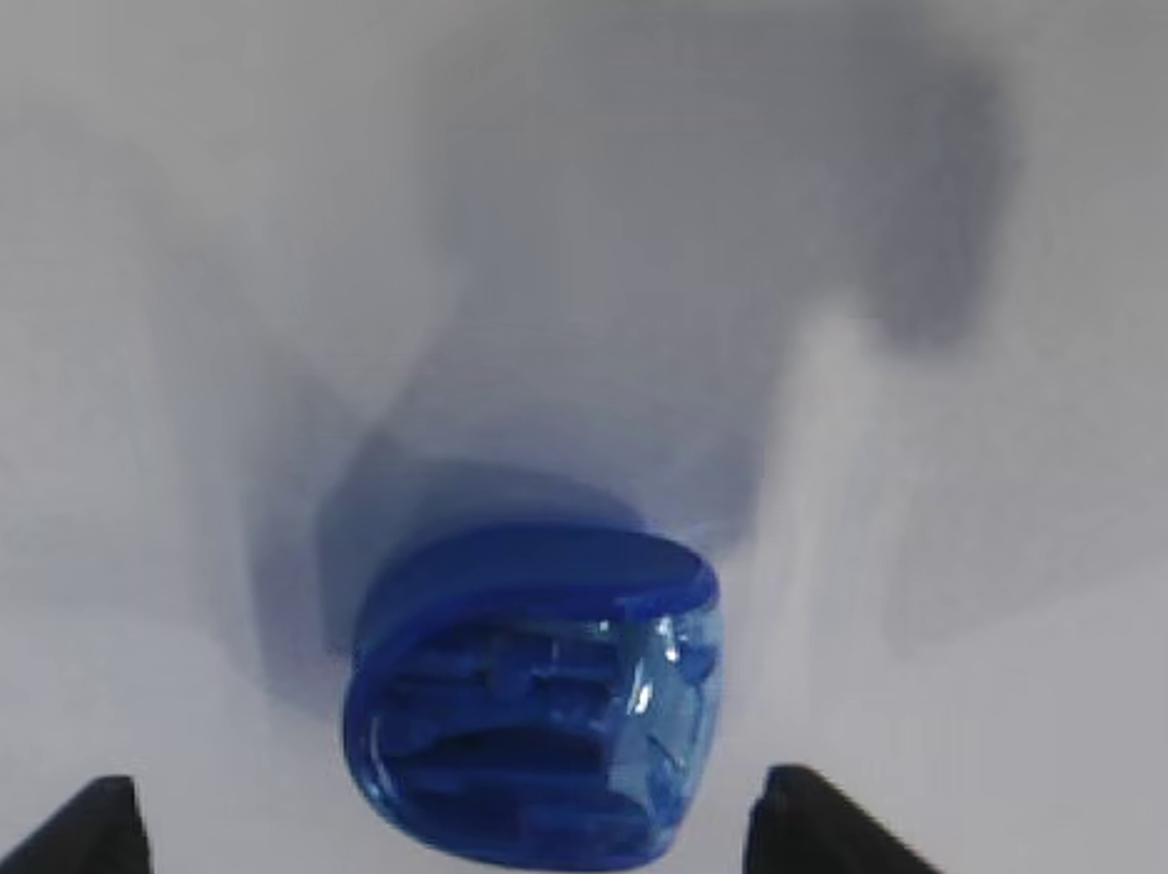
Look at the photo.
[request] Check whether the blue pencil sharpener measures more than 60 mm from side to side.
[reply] no
